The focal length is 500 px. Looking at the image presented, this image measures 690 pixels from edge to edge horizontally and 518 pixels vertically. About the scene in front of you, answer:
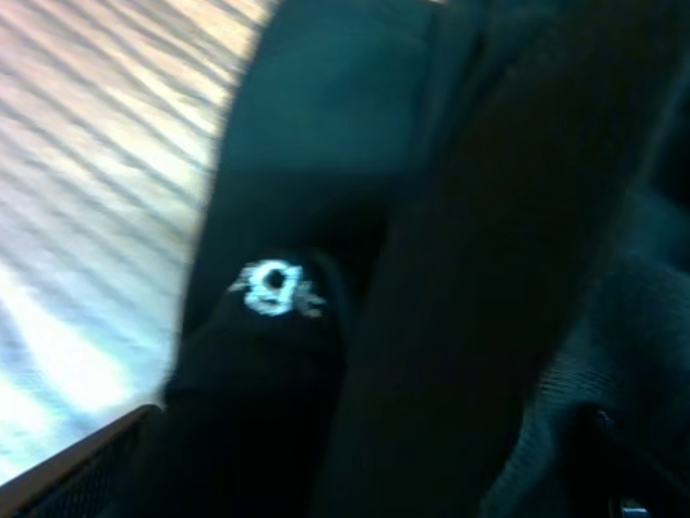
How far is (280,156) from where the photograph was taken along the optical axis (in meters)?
0.12

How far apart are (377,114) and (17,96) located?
0.08 m

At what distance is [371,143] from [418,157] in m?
0.01

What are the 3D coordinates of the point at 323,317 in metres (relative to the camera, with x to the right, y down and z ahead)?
(-0.004, 0.012, 0.104)

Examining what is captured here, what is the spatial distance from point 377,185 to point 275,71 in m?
0.04

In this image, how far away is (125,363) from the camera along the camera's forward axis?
0.12 metres

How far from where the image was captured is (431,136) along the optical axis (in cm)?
12.2

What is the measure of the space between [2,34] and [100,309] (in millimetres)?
68

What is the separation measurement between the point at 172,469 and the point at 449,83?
105mm

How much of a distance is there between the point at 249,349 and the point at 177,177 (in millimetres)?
48

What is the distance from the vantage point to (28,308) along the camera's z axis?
0.378ft

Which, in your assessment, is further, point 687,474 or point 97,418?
point 97,418

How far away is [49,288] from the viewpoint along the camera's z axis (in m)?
0.12

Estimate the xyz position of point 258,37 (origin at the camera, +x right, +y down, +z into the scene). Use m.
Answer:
(-0.021, -0.056, 0.126)

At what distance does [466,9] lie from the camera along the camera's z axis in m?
0.13

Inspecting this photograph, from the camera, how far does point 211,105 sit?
12.4 cm

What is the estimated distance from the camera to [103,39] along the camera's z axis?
122 millimetres

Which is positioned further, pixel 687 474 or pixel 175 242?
pixel 175 242

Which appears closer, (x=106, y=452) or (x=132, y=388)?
(x=106, y=452)

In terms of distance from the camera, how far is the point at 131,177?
0.394 ft

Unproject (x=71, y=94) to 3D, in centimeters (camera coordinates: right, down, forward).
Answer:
(-6.4, -3.9, 12.0)
